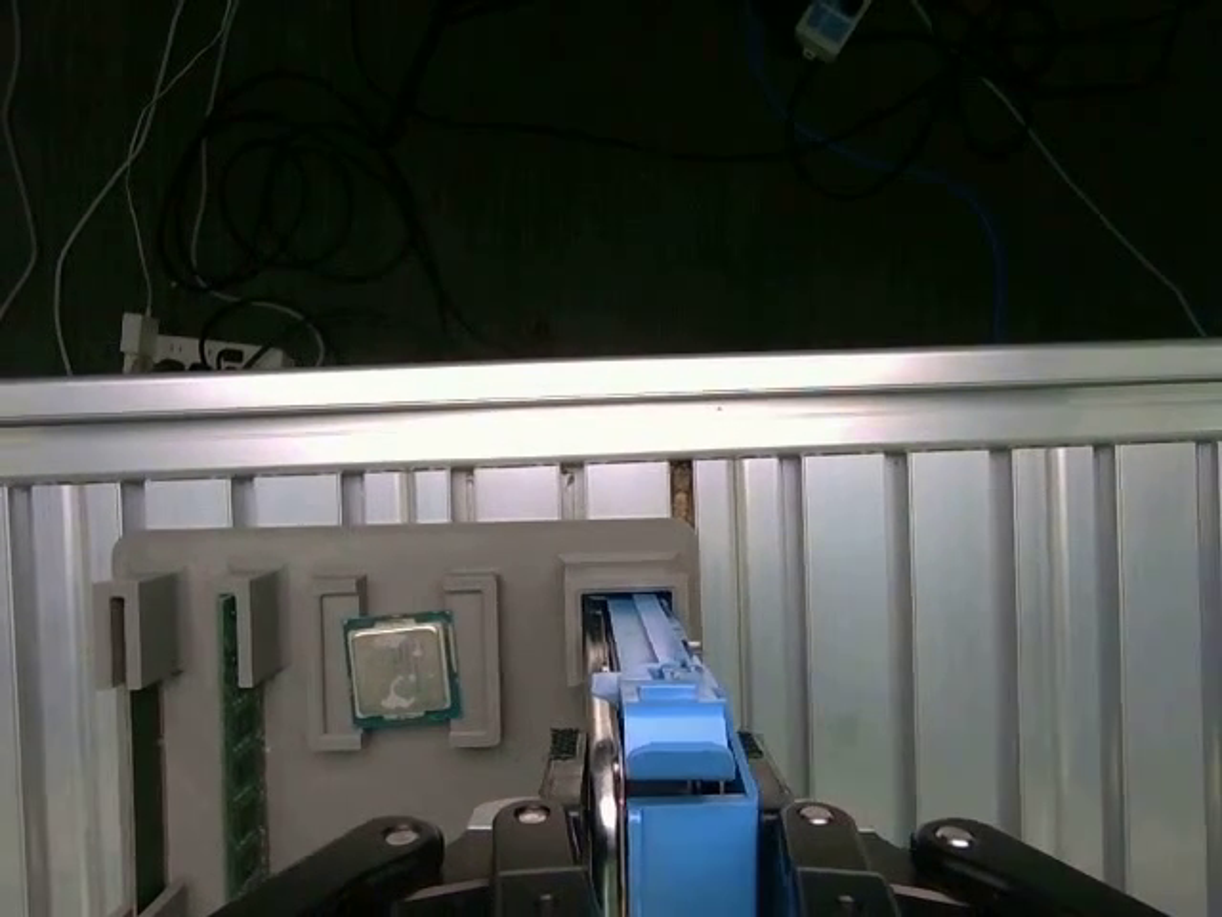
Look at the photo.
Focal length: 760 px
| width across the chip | 0.037 m. |
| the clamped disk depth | 0.118 m. |
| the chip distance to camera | 0.253 m. |
